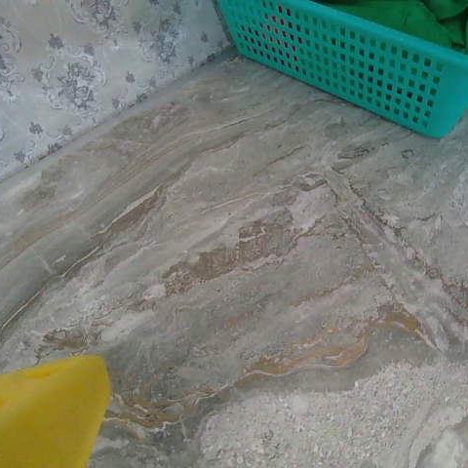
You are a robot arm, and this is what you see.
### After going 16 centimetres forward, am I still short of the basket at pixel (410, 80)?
yep

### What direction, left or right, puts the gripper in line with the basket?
right

